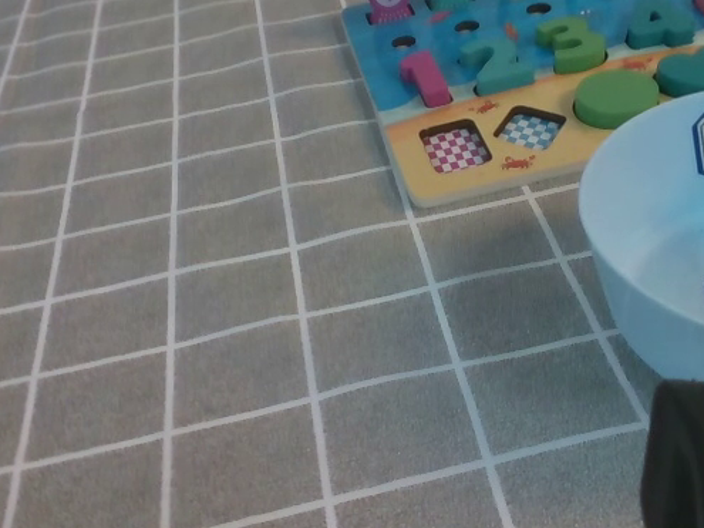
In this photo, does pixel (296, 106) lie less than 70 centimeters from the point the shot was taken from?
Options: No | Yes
Yes
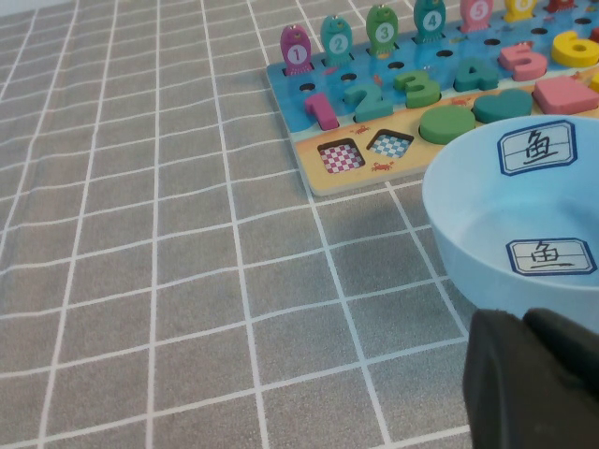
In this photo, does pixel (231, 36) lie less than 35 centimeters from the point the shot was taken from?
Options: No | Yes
No
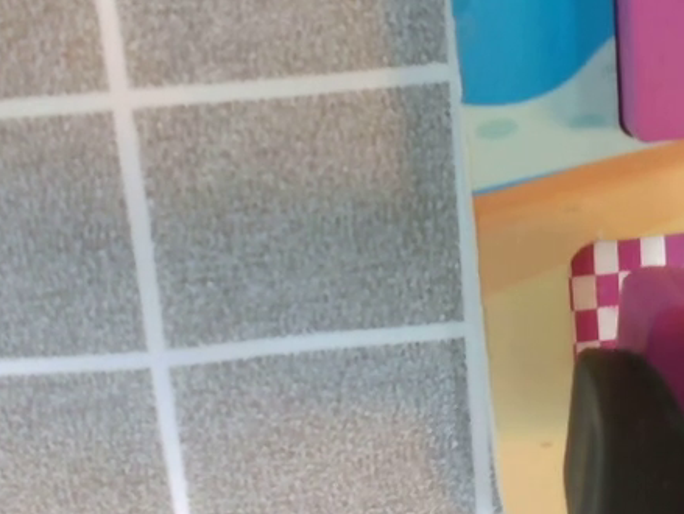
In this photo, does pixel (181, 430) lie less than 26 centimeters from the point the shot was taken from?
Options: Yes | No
Yes
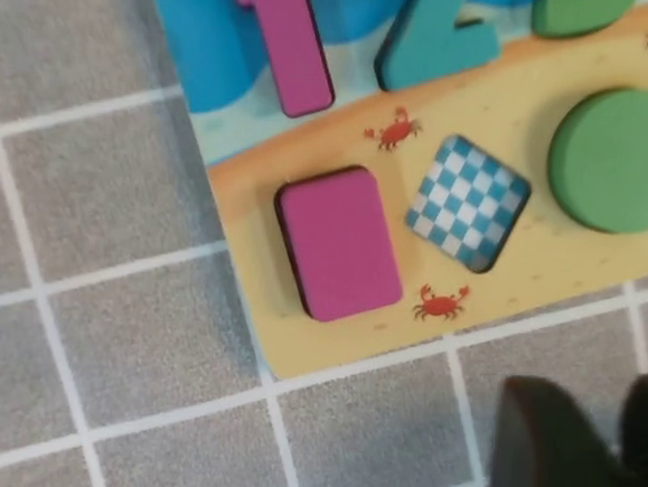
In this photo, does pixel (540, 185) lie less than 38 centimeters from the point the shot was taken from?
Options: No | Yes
Yes
